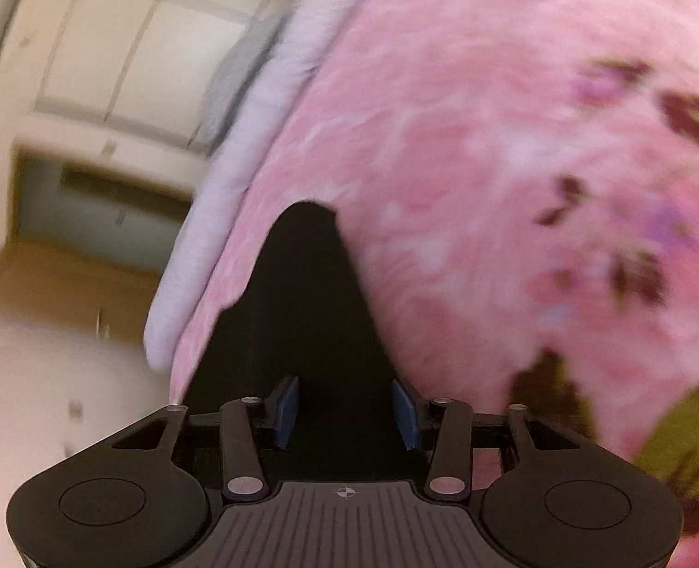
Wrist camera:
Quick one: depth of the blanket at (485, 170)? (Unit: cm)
20.3 centimeters
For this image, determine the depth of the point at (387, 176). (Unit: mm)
308 millimeters
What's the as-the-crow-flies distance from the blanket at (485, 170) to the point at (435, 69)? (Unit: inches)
6.9 inches
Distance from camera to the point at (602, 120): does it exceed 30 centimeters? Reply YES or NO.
NO
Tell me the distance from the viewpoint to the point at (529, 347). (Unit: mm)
139 millimeters
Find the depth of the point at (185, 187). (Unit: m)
2.068 meters
